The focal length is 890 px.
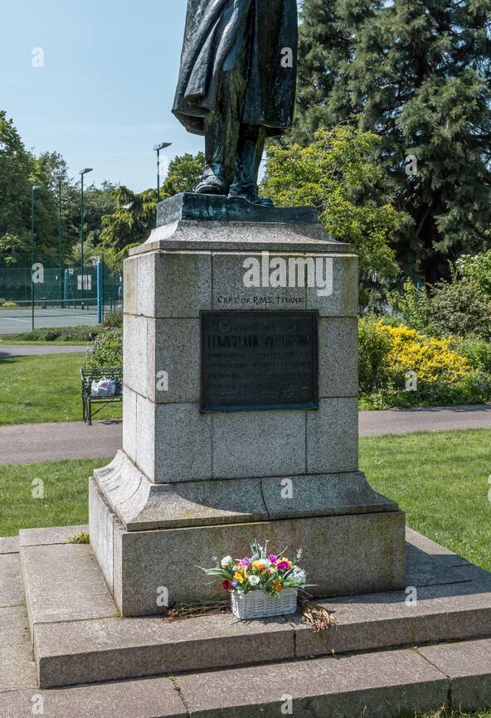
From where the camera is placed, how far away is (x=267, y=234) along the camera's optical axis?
5684 mm

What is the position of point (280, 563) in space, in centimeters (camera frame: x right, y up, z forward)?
(20, -116, 511)

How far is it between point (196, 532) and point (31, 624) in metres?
1.08

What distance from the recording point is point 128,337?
6320mm

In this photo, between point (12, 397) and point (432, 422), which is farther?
point (12, 397)

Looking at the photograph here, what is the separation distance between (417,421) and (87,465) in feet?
18.8

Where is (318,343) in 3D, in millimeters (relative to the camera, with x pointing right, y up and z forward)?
(465, 98, 5620)

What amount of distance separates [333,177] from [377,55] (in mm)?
8186

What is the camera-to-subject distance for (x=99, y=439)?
1305 cm

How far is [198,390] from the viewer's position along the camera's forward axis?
5.42 metres

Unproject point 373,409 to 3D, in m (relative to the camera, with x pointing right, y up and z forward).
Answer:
(2.27, -0.90, 15.74)

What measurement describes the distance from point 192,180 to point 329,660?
40.0m

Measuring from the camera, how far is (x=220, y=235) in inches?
220

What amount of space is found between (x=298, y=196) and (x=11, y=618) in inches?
585

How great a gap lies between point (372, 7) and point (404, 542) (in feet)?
86.0

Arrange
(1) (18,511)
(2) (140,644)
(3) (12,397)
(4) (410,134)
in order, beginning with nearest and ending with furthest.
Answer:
1. (2) (140,644)
2. (1) (18,511)
3. (3) (12,397)
4. (4) (410,134)

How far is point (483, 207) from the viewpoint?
26.1 metres

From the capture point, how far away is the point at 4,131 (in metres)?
61.8

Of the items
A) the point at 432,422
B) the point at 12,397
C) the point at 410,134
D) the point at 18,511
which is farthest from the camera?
the point at 410,134

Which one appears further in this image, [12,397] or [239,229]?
[12,397]

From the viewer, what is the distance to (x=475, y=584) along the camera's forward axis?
5.77m

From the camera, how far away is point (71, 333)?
109ft

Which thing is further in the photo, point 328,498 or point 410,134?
point 410,134
